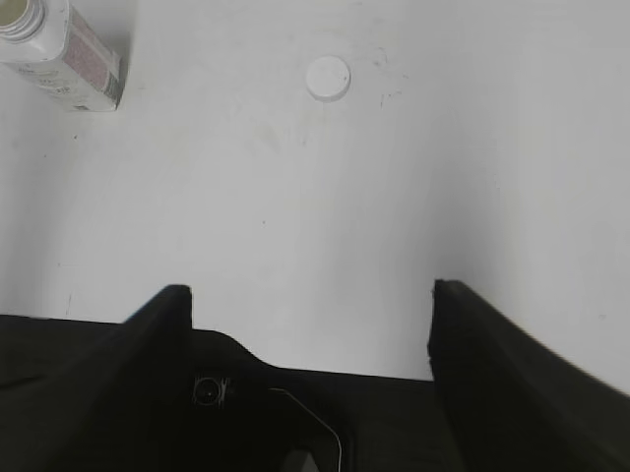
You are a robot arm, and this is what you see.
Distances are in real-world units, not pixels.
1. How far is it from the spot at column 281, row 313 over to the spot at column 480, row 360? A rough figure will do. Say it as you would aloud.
Thirty-one centimetres
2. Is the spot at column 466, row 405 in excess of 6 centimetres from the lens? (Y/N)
Y
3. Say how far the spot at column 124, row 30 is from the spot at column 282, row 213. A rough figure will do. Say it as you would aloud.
Twenty-four centimetres
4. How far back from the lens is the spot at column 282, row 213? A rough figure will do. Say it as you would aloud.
Forty-one centimetres
